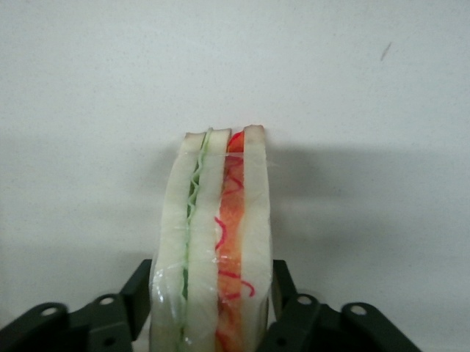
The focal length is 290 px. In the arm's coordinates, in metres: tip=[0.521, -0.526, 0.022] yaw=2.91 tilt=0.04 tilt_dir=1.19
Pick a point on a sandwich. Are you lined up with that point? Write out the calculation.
Sandwich: pixel (216, 242)
Spot straight below the gripper: (215, 270)
Offset right in the image ≈ 0.004 m
Offset up in the image ≈ 0.034 m
Image right, in the arm's axes = (cos(yaw), sin(yaw)) = (cos(2.91), sin(2.91)) = (-0.973, 0.230)
Image up, in the arm's axes = (-sin(yaw), cos(yaw)) = (-0.230, -0.973)
Move = offset right * image right + offset up * image up = 0.004 * (-0.973, 0.230) + 0.034 * (-0.230, -0.973) = (-0.012, -0.032) m
Target = tip + move = (0.521, -0.526) + (-0.012, -0.032) = (0.509, -0.558) m
Length of the move = sqrt((-0.012)^2 + (-0.032)^2) = 0.034 m
Lined up (within 0.02 m)? 0.034 >= 0.02, so no
